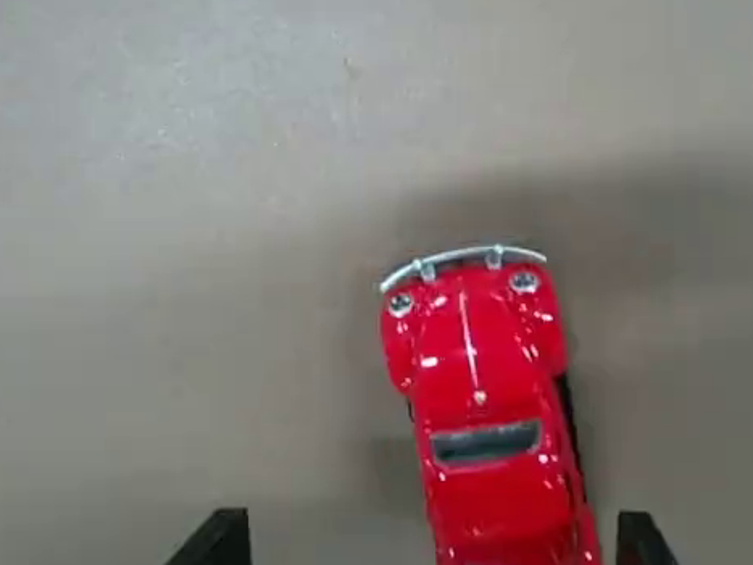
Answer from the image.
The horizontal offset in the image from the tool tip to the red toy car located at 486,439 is 12 millimeters right.
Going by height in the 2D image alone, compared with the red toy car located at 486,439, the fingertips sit lower.
